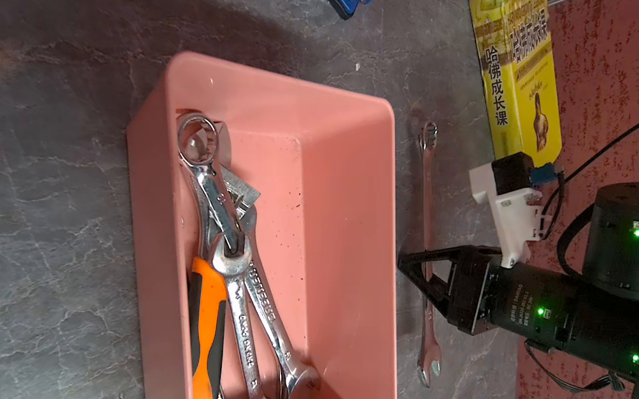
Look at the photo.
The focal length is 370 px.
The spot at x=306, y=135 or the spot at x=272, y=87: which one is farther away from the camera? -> the spot at x=306, y=135
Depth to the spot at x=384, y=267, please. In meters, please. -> 0.260 m
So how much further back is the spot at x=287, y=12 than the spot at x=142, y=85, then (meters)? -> 0.085 m
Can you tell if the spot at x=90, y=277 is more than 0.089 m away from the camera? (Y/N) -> Y
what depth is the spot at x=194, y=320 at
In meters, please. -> 0.213 m
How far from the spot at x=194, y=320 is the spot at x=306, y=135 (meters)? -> 0.159 m
